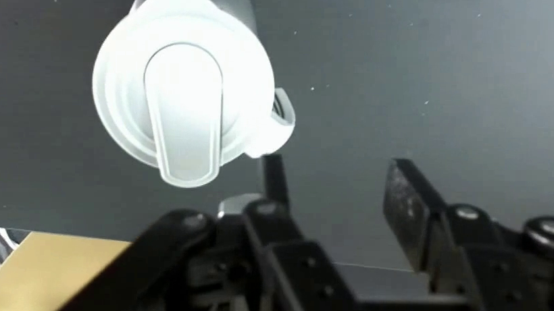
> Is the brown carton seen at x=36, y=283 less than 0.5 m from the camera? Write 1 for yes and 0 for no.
0
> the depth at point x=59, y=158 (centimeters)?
49.7 cm
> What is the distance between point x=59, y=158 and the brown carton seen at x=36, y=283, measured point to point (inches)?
15.8 in
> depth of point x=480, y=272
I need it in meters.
0.099 m
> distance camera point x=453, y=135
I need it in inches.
21.2 in
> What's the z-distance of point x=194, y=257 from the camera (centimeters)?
11.1 cm
